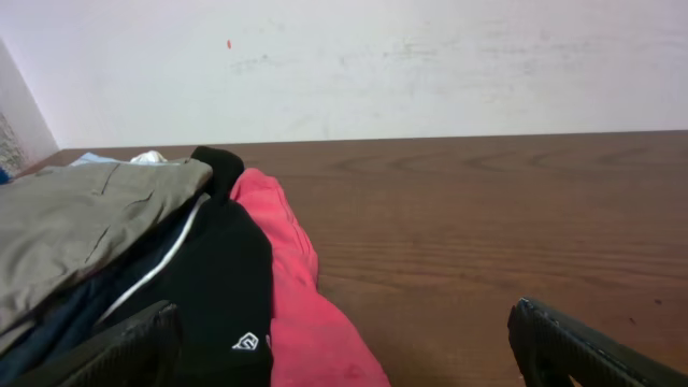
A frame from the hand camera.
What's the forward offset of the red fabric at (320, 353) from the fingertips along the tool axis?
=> 103 millimetres.
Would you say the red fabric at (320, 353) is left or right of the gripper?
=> Left.
